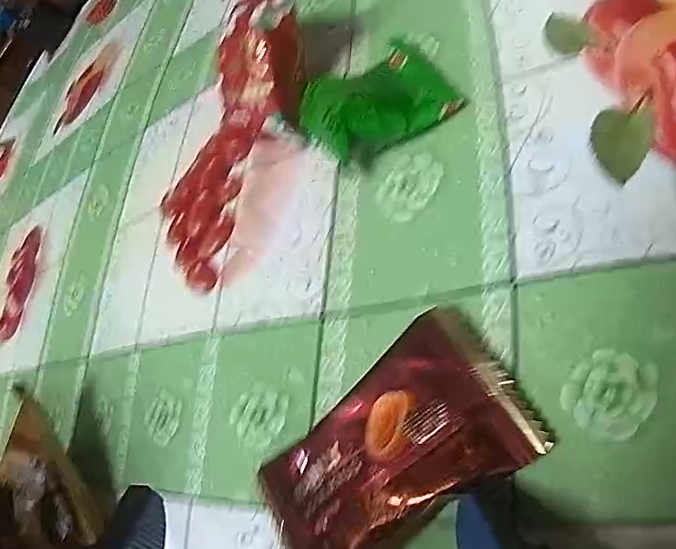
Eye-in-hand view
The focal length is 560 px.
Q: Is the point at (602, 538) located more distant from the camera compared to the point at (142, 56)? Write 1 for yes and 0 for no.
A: 0
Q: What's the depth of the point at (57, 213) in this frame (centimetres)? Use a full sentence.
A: In this image, the depth of the point at (57, 213) is roughly 35cm.
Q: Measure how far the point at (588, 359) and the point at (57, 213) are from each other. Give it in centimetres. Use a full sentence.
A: The distance from the point at (588, 359) to the point at (57, 213) is 34cm.
